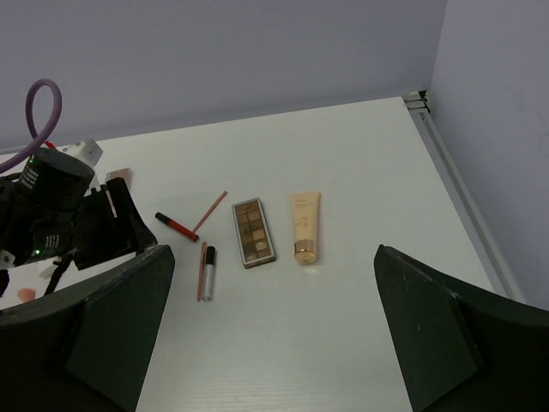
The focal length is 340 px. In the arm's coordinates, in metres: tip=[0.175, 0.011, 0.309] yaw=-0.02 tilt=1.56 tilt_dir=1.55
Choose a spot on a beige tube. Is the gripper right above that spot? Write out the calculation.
Beige tube: pixel (304, 202)
Where the gripper would land: (318, 399)
Error right in the picture ≈ 0.000 m
Error up in the picture ≈ 0.291 m
Picture right, in the arm's axes = (cos(yaw), sin(yaw)) = (cos(-0.02), sin(-0.02)) = (1.000, -0.020)
Picture up, in the arm's axes = (-sin(yaw), cos(yaw)) = (0.020, 1.000)
Move = error right * picture right + error up * picture up = 0.000 * (1.000, -0.020) + 0.291 * (0.020, 1.000) = (0.006, 0.291) m
New position = tip + move = (0.175, 0.011) + (0.006, 0.291) = (0.181, 0.302) m
Distance to move = sqrt(0.006^2 + 0.291^2) = 0.291 m
Lined up (within 0.02 m)? 0.291 >= 0.02, so no
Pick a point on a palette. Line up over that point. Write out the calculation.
Palette: pixel (252, 231)
Where the gripper would land: (318, 399)
Error right in the picture ≈ -0.086 m
Error up in the picture ≈ 0.245 m
Picture right, in the arm's axes = (cos(yaw), sin(yaw)) = (cos(-0.02), sin(-0.02)) = (1.000, -0.020)
Picture up, in the arm's axes = (-sin(yaw), cos(yaw)) = (0.020, 1.000)
Move = error right * picture right + error up * picture up = -0.086 * (1.000, -0.020) + 0.245 * (0.020, 1.000) = (-0.081, 0.247) m
New position = tip + move = (0.175, 0.011) + (-0.081, 0.247) = (0.094, 0.258) m
Distance to move = sqrt((-0.081)^2 + 0.247^2) = 0.260 m
Lined up to begin with (within 0.02 m)? 0.260 >= 0.02, so no
